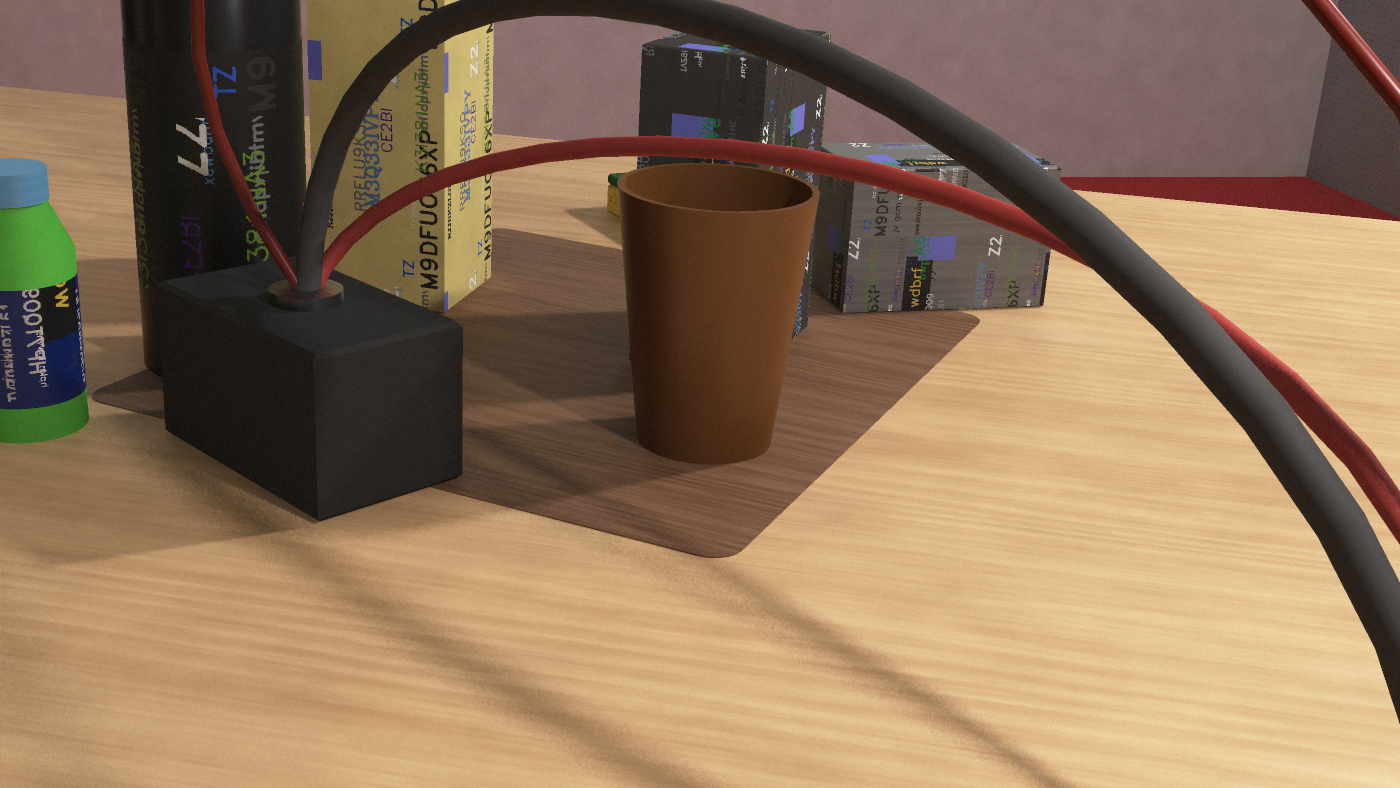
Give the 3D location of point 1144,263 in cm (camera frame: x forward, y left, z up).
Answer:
(36.6, -9.7, 2.8)

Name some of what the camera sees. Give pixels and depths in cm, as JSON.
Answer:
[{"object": "box", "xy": [919, 241], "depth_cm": 90.2}]

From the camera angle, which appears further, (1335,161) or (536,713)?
(1335,161)

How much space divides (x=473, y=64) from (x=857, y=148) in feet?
0.708

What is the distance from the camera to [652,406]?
27.64 inches

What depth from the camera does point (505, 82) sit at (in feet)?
12.836

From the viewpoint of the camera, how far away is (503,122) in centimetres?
394.5

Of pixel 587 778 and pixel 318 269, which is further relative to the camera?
pixel 318 269

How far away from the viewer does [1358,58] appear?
1.255 feet

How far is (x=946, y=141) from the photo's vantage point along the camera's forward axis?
0.397 metres

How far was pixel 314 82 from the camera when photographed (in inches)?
33.21

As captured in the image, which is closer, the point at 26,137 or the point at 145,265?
the point at 145,265

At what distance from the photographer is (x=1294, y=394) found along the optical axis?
16.33 inches

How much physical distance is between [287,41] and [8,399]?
0.191m

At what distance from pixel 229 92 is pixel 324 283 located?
10.8cm

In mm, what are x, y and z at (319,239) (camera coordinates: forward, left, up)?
(661, 150, 61)

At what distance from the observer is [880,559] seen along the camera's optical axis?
630 mm

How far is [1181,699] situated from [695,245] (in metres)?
0.251
